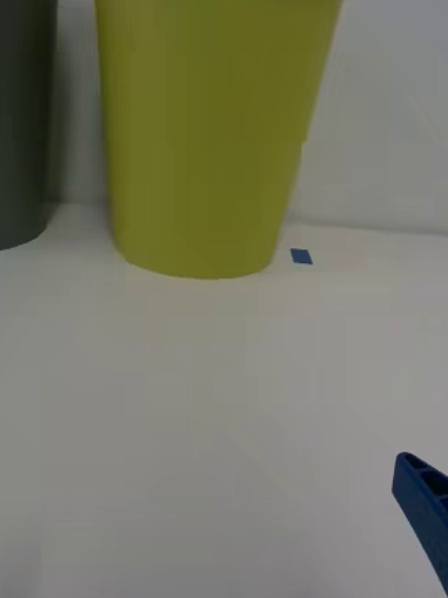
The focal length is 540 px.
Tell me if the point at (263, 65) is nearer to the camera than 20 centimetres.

No.

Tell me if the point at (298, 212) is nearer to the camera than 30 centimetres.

No.

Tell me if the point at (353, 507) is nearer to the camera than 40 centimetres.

Yes.

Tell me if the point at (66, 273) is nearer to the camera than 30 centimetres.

No.

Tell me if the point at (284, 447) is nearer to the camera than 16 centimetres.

No.

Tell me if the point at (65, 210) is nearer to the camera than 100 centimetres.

Yes.

